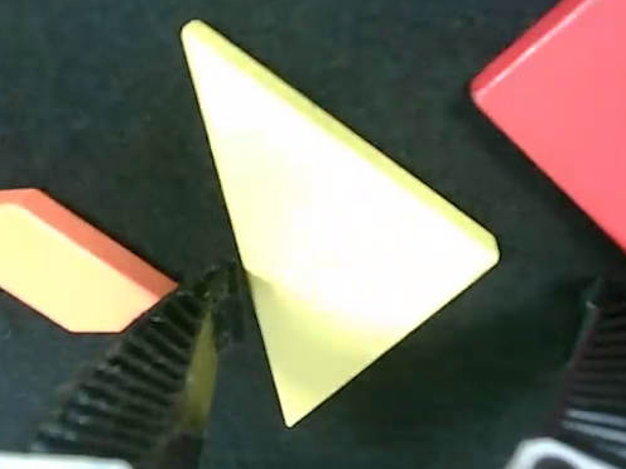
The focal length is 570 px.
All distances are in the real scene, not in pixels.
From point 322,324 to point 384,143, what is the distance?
46 mm

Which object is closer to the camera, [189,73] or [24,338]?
[189,73]

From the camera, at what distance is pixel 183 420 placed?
91mm

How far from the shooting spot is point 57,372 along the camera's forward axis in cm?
15.1

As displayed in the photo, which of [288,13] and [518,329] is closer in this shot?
[288,13]

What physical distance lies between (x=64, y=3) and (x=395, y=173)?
6.7 cm

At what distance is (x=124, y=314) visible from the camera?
5.07 inches

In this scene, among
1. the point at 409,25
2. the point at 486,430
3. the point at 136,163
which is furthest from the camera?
the point at 486,430

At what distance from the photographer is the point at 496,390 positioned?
0.136 meters

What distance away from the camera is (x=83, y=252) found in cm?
12.0

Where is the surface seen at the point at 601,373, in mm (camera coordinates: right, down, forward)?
(44, 21, 93)

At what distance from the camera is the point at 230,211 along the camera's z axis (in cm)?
11.6

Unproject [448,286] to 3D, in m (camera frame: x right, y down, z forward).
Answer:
(0.028, 0.011, 0.120)

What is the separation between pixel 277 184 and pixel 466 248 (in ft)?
0.129

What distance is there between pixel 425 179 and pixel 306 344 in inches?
1.94

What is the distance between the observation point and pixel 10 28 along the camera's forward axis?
3.95 inches

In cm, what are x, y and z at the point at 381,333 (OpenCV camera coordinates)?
(1.5, 2.2, 12.9)

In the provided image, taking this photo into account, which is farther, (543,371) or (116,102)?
(543,371)

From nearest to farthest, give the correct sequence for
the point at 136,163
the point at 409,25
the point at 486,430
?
1. the point at 409,25
2. the point at 136,163
3. the point at 486,430

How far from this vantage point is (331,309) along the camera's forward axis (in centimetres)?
12.8

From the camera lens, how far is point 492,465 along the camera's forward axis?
0.490 ft

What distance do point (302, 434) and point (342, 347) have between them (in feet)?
0.109
